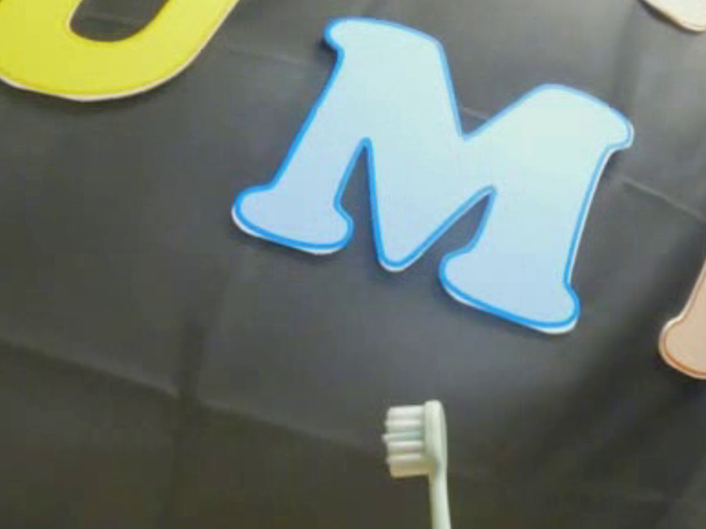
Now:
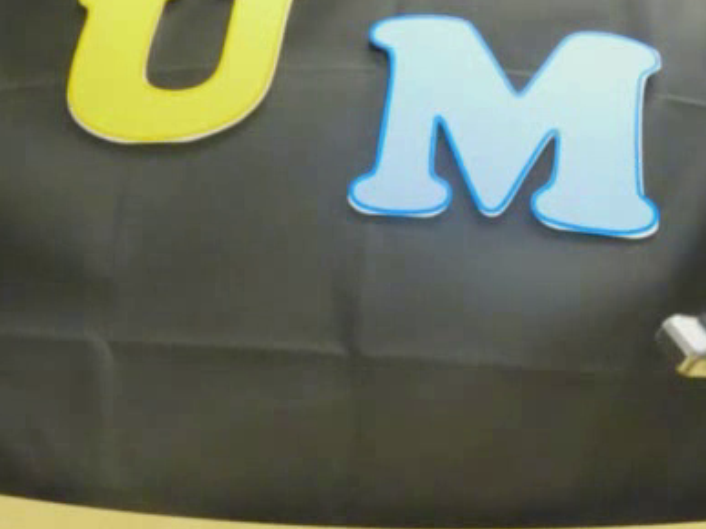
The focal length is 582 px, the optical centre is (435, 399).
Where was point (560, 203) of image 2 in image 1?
[473, 273]
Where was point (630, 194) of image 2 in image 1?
[554, 280]
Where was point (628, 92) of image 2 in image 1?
[587, 164]
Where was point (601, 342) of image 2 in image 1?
[470, 440]
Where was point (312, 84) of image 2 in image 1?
[242, 70]
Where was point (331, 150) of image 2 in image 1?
[233, 149]
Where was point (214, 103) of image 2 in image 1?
[126, 64]
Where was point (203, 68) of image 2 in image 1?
[132, 23]
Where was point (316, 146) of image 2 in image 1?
[219, 141]
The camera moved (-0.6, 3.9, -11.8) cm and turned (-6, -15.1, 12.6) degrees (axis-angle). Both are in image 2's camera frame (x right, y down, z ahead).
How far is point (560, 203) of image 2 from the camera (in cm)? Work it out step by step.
Same point in image 1: (473, 273)
Lens distortion: too large to triangulate
Depth ≈ 71.3 cm
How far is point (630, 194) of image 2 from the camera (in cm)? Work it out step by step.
Same point in image 1: (554, 280)
Lens distortion: too large to triangulate
Depth ≈ 72.0 cm
